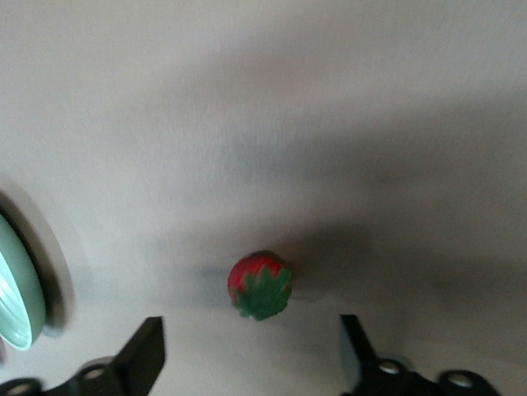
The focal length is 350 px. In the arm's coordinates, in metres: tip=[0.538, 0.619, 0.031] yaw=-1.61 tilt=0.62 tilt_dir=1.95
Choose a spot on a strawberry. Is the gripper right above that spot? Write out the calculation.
Strawberry: pixel (258, 281)
Going straight down, the gripper lands at: (261, 319)
Error right in the picture: about -0.003 m
Error up in the picture: about 0.020 m
Picture right, in the arm's axes = (cos(yaw), sin(yaw)) = (cos(-1.61), sin(-1.61)) = (-0.039, -0.999)
Picture up, in the arm's axes = (-sin(yaw), cos(yaw)) = (0.999, -0.039)
Move = error right * picture right + error up * picture up = -0.003 * (-0.039, -0.999) + 0.020 * (0.999, -0.039) = (0.020, 0.002) m
New position = tip + move = (0.538, 0.619) + (0.020, 0.002) = (0.558, 0.621) m
Distance to move = sqrt(0.020^2 + 0.002^2) = 0.02010 m
Lined up (within 0.02 m)? 0.02010 >= 0.02, so no
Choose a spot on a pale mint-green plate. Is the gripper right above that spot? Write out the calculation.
Pale mint-green plate: pixel (4, 311)
Going straight down, the gripper lands at: (261, 319)
Error right in the picture: about -0.369 m
Error up in the picture: about -0.146 m (as if seen from straight overhead; perspective puts the point's pixel above the landing spot)
Picture right, in the arm's axes = (cos(yaw), sin(yaw)) = (cos(-1.61), sin(-1.61)) = (-0.039, -0.999)
Picture up, in the arm's axes = (-sin(yaw), cos(yaw)) = (0.999, -0.039)
Move = error right * picture right + error up * picture up = -0.369 * (-0.039, -0.999) + (-0.146) * (0.999, -0.039) = (-0.131, 0.374) m
New position = tip + move = (0.538, 0.619) + (-0.131, 0.374) = (0.407, 0.993) m
Distance to move = sqrt((-0.131)^2 + 0.374^2) = 0.396 m
Lined up (within 0.02 m)? 0.396 >= 0.02, so no
